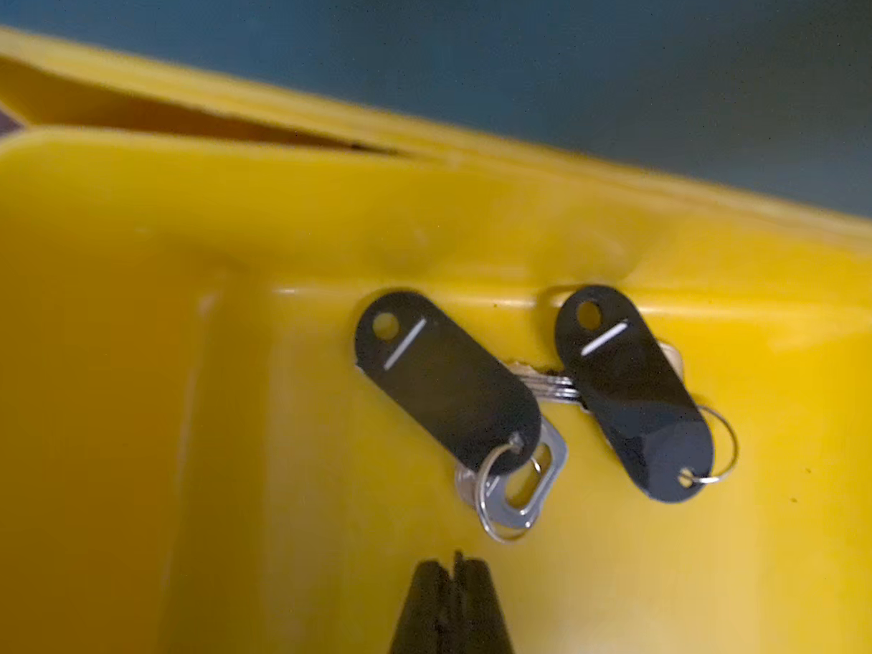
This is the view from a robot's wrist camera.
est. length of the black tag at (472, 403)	1.9 inches.
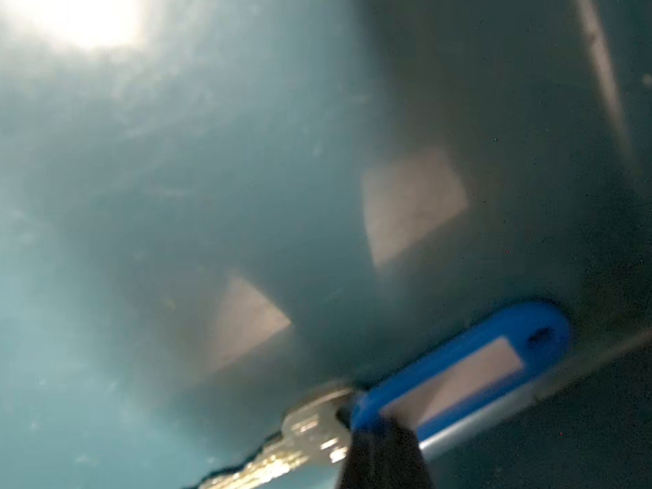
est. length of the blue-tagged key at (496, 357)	1.6 inches.
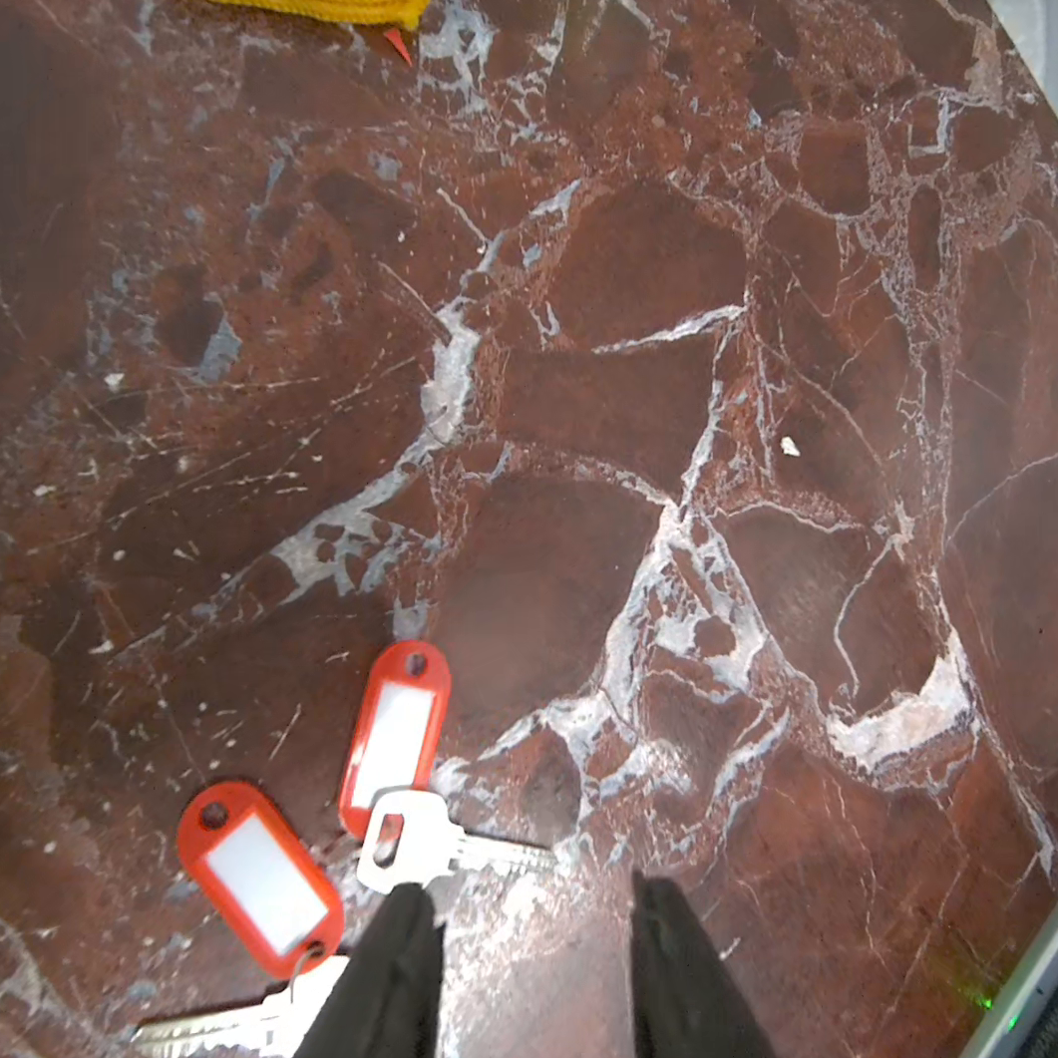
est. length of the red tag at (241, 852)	1.9 inches.
